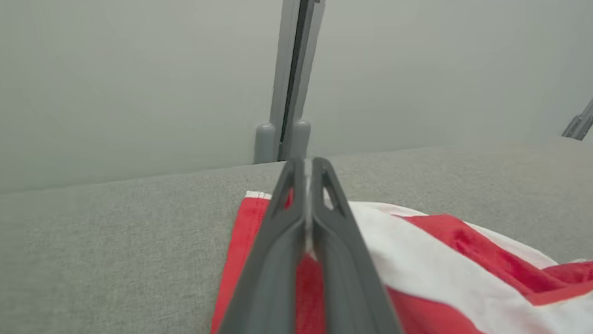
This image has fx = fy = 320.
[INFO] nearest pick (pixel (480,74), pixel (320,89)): pixel (320,89)
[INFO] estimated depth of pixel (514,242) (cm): 28
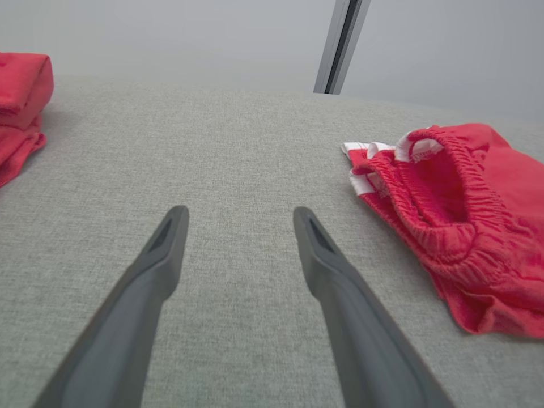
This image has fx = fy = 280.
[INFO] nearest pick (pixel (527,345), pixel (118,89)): pixel (527,345)
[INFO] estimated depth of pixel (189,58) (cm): 61
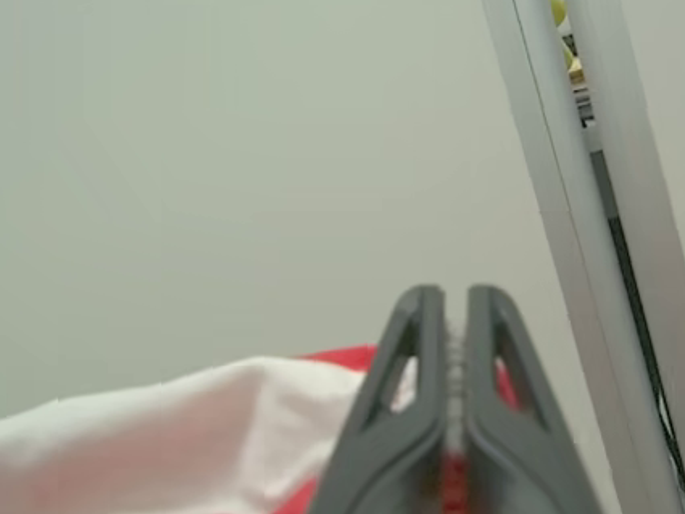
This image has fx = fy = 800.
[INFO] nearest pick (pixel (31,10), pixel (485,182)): pixel (485,182)
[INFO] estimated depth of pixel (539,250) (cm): 50
